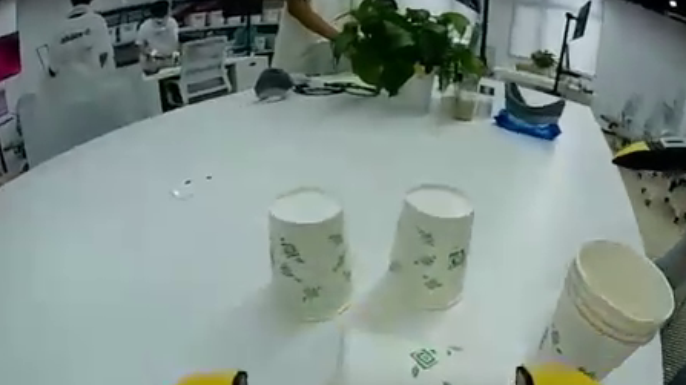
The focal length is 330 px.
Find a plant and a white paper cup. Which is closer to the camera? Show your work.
Plant: at (390, 43), depth ≈ 66.1 cm
White paper cup: at (307, 244), depth ≈ 21.0 cm
Depths: 21.0 < 66.1
Closer: white paper cup
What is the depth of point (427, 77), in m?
0.777
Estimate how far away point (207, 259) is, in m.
0.288
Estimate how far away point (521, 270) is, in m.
0.304
